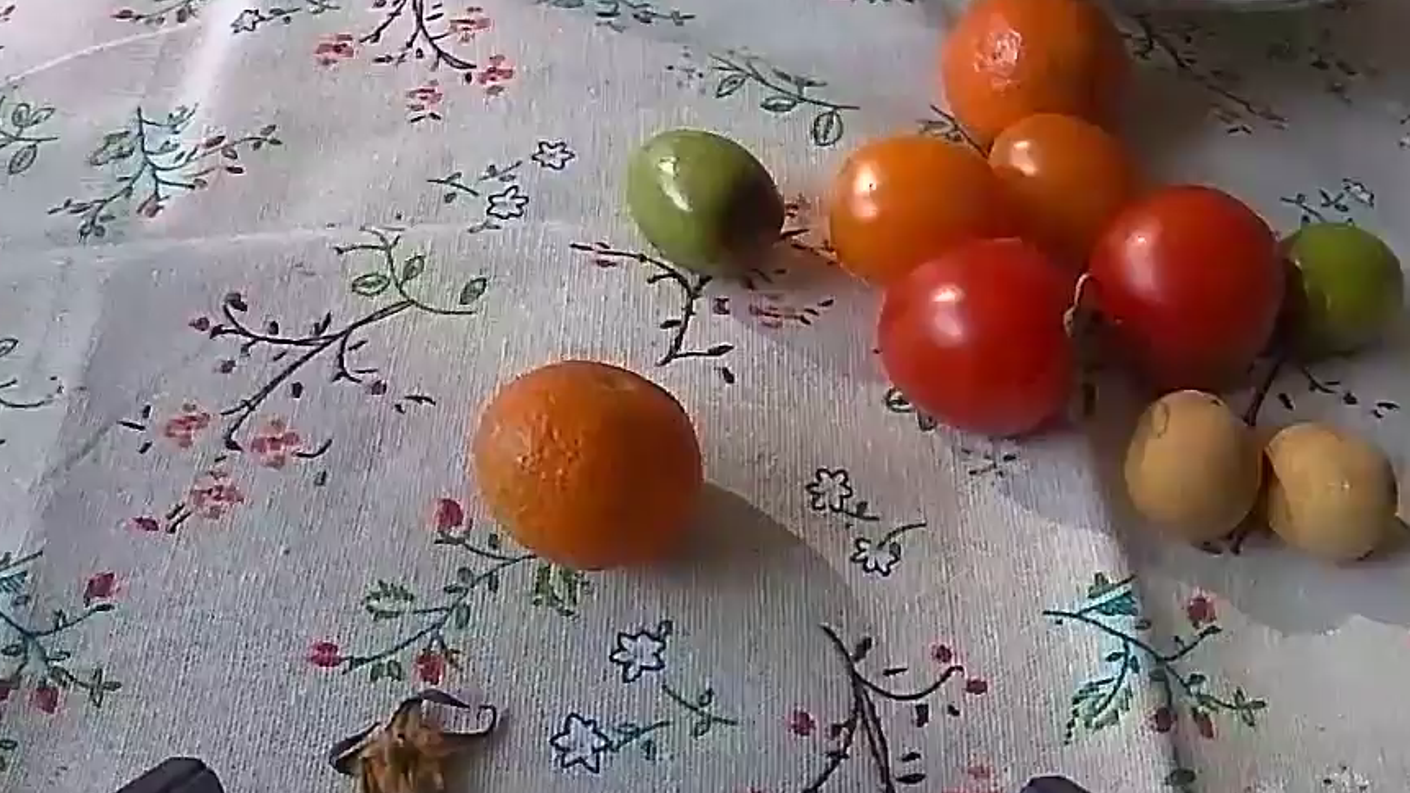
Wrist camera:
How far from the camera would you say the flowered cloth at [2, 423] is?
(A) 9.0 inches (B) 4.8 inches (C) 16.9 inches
(A) 9.0 inches
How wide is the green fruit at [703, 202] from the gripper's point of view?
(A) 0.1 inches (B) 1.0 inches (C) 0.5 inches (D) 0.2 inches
(B) 1.0 inches
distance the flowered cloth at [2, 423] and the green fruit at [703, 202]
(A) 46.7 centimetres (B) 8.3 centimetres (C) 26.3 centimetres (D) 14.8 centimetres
(D) 14.8 centimetres
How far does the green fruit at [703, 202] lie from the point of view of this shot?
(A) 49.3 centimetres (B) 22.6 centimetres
(B) 22.6 centimetres
